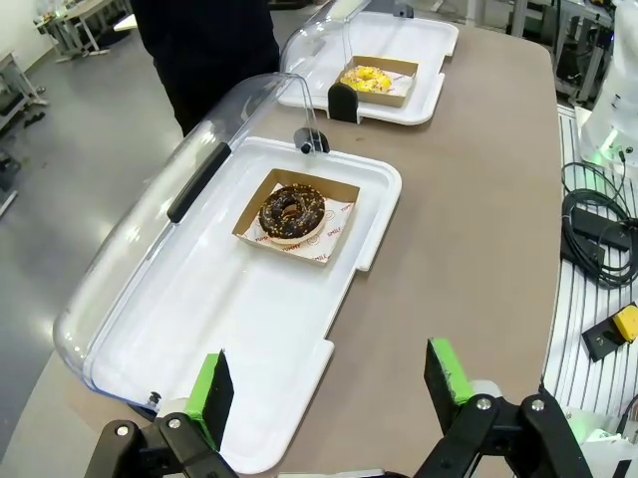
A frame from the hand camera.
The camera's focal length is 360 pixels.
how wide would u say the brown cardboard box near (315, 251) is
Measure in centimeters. approximately 14.4 centimeters
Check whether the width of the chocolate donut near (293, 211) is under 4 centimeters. no
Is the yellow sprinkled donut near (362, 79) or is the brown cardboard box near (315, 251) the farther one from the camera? the yellow sprinkled donut
